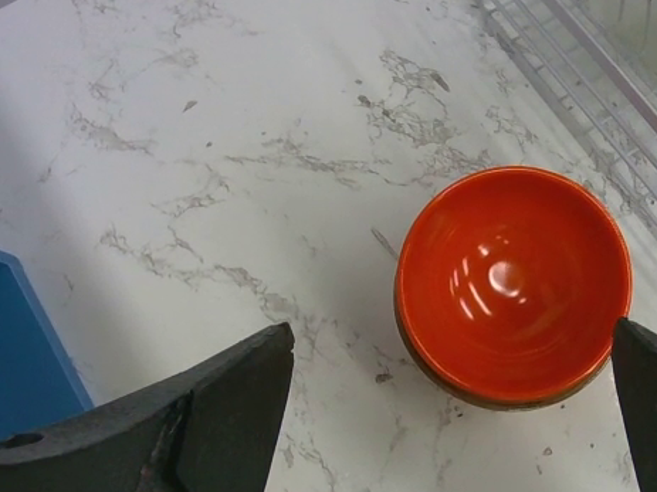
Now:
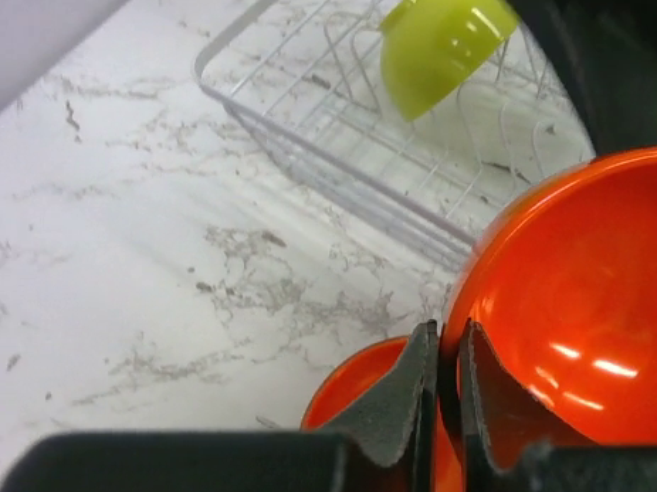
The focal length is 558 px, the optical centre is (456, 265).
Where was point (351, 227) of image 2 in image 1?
[513, 96]
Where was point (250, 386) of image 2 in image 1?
[376, 201]
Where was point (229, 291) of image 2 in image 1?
[385, 112]
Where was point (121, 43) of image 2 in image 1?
out of view
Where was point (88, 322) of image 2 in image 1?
[258, 95]
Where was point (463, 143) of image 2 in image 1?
[651, 55]
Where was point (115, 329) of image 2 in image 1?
[278, 109]
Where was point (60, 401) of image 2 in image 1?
[216, 152]
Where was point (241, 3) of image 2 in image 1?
out of view
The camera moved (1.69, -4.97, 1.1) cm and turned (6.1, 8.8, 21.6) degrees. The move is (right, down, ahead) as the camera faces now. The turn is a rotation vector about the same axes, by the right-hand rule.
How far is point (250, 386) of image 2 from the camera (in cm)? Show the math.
Match in image 1: (376, 201)
Lens distortion: small
With the camera's turn undone = (376, 201) rotated by (-6.1, -8.8, -21.6) degrees = (281, 310)
Shift in y = 310 - 386 = -76 px
Pixels from centre = 310 - 265 = 45 px
Depth = (focal length · move down - pixels from centre · move ahead) / shift = (558 · (-4.97) - 45 · 1.1) / (-76) = (-2773.26 - 49.5) / (-76) = -2822.76 / (-76) = 37.1 cm
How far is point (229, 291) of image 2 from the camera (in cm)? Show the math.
Match in image 1: (385, 112)
Lens distortion: small
With the camera's turn undone = (385, 112) rotated by (-6.1, -8.8, -21.6) degrees = (258, 222)
Shift in y = 222 - 291 = -69 px
Pixels from centre = 222 - 265 = -43 px
Depth = (focal length · move down - pixels from centre · move ahead) / shift = (558 · (-4.97) - (-43) · 1.1) / (-69) = (-2773.26 - (-47.3)) / (-69) = -2725.96 / (-69) = 39.5 cm
